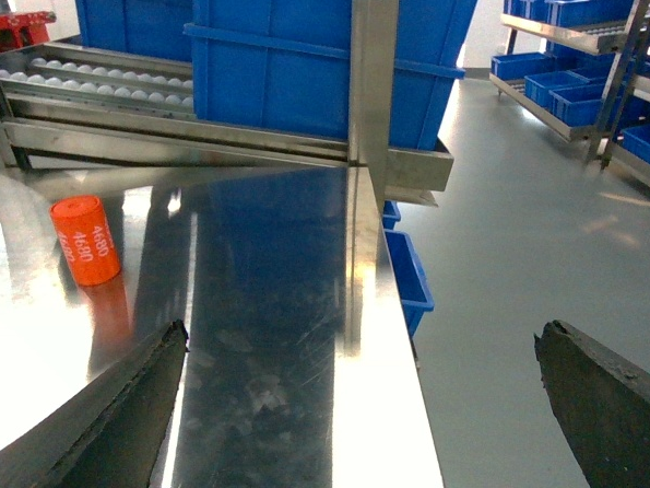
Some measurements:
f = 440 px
[request] Distance, please: fingertips to the orange round capacitor seen at 78,217.
[reply] The gap between the jaw tips and the orange round capacitor seen at 78,217 is about 400 mm.
